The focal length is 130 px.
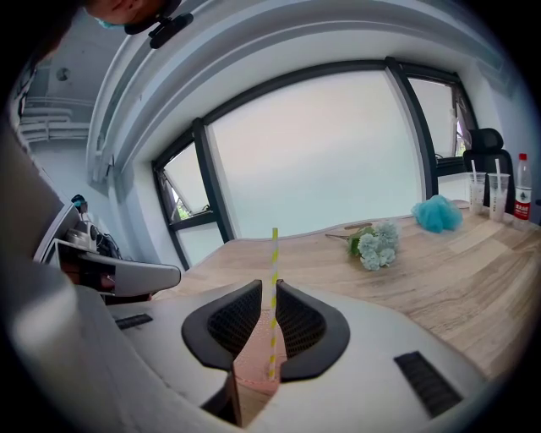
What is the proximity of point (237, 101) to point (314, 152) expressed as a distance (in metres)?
0.722

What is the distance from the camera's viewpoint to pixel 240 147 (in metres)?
0.921

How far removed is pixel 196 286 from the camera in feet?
1.094

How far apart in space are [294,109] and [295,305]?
105.5 centimetres

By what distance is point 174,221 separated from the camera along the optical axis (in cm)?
134.2

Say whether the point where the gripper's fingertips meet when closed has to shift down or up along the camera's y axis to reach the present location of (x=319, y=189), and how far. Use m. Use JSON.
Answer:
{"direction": "up", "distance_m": 0.237}

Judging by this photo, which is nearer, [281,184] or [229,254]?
[229,254]

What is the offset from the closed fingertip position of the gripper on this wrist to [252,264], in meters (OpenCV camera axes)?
(-0.051, 0.107, 0.300)

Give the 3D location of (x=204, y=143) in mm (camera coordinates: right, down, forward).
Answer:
(-550, -618, 928)

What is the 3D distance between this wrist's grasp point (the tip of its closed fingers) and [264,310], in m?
0.171

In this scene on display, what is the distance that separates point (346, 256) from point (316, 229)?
1.974ft

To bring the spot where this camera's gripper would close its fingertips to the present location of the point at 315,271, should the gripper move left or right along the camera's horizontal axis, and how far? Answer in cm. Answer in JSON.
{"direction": "right", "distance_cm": 12.1}

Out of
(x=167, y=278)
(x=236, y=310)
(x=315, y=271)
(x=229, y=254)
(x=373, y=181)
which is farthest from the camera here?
(x=373, y=181)

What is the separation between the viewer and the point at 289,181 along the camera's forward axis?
2.861 ft

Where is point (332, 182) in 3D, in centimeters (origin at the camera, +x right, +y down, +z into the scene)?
(41.9, -22.6, 78.5)

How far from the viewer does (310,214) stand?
88.2 centimetres

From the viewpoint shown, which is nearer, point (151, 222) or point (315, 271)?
point (315, 271)

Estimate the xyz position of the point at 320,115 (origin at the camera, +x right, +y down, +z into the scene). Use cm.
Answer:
(34.4, -68.0, 69.5)

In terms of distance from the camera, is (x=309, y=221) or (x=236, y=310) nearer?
(x=236, y=310)

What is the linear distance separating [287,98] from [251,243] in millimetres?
1014

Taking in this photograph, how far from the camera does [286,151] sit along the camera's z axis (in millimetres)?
828

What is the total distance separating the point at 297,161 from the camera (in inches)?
32.44

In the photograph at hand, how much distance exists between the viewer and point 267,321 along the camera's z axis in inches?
7.44

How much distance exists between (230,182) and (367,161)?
1.034 metres

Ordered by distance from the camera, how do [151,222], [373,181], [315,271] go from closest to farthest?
[315,271], [373,181], [151,222]

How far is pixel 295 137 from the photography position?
78.5 centimetres

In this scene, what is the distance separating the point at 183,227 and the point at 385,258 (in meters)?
1.586
